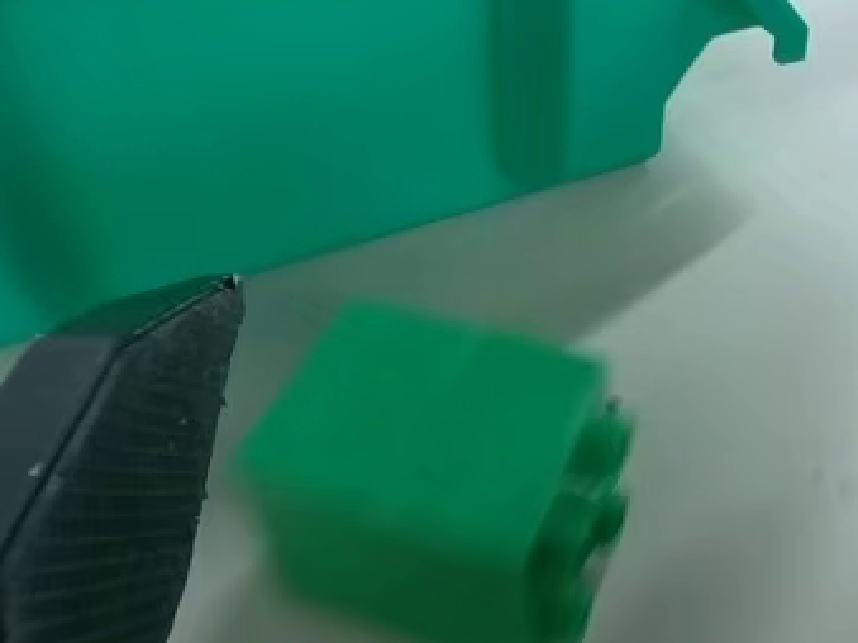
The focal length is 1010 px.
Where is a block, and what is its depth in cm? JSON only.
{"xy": [434, 484], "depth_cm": 12.9}
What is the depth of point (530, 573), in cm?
12.5
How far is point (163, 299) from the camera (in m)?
0.09
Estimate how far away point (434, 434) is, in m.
0.14
